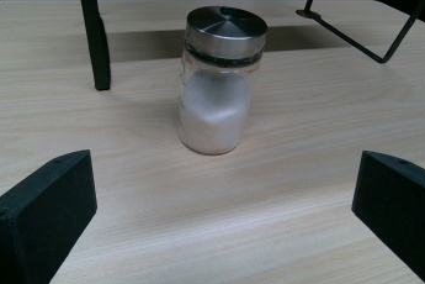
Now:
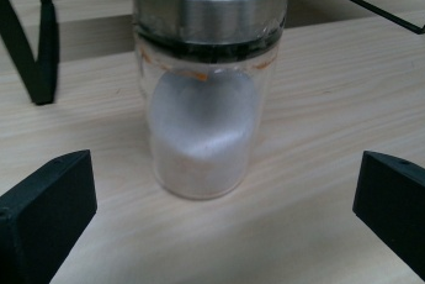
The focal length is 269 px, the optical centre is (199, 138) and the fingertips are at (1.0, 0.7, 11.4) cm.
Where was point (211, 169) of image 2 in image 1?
[218, 131]
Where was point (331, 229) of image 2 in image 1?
[293, 178]
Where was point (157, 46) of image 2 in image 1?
[197, 57]
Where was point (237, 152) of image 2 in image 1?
[234, 123]
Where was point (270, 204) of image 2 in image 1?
[254, 161]
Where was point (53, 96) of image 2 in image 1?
[109, 85]
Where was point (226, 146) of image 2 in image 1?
[228, 117]
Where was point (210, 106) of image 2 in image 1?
[220, 92]
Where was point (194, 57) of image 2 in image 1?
[215, 64]
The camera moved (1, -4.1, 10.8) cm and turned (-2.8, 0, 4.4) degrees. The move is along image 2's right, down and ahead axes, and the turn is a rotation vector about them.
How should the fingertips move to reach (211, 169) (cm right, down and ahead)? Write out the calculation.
In image 1: (218, 131)
Lens distortion: small
With the camera's turn undone = (218, 131) rotated by (2.8, 0, -4.4) degrees = (217, 116)
Parallax in y = 116 - 169 = -53 px
Pixels from centre = 116 - 138 = -22 px
Depth = (focal length * move down - pixels from centre * move ahead) / parallax = (269 * (-4.1) - (-22) * 10.8) / (-53) = (-1102.9 - (-237.6)) / (-53) = -865.3 / (-53) = 16.3 cm
Right of the camera = (x - centre x) * depth / focal length = (211 - 199) * 16.3 / 269 = 0.7 cm
Down from the camera = (y - centre y) * depth / focal length = (169 - 138) * 16.3 / 269 = 1.9 cm
Offset = (right, down, depth) - fingertips = (0.7, 1.9, 16.3) - (1.0, 0.7, 11.4) = (-0.3, 1.2, 4.9) cm
Would closing now pinch that exact spot? no
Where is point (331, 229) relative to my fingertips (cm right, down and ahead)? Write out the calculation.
In image 1: (293, 178)
Lens distortion: small
With the camera's turn undone = (293, 178) rotated by (2.8, 0, -4.4) degrees = (295, 157)
Parallax in y = 157 - 229 = -72 px
Pixels from centre = 157 - 138 = 19 px
Depth = (focal length * move down - pixels from centre * move ahead) / parallax = (269 * (-4.1) - 19 * 10.8) / (-72) = (-1102.9 - 205.2) / (-72) = -1308.1 / (-72) = 18.2 cm
Right of the camera = (x - centre x) * depth / focal length = (331 - 199) * 18.2 / 269 = 8.9 cm
Down from the camera = (y - centre y) * depth / focal length = (229 - 138) * 18.2 / 269 = 6.2 cm
Offset = (right, down, depth) - fingertips = (8.9, 6.2, 18.2) - (1.0, 0.7, 11.4) = (7.9, 5.5, 6.8) cm
Would closing now pinch that exact spot? no
